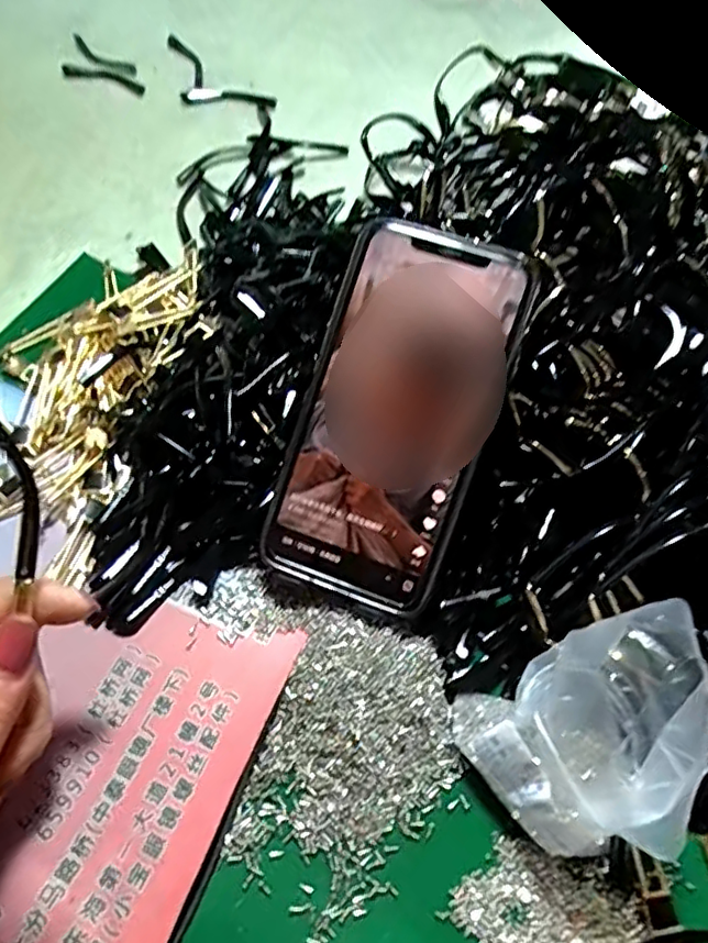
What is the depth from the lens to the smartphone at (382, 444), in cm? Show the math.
Edges: (456, 234), (339, 594)
True size across the line of sight ≈ 16.1 cm
Size in the image = √((456 − 339)² + (594 − 234)²) = 379 px
Focal length ≈ 660 px
Distance from the camera = focal length × true size ÷ size in the image = 660 × 16.1 ÷ 379 = 28.0 cm
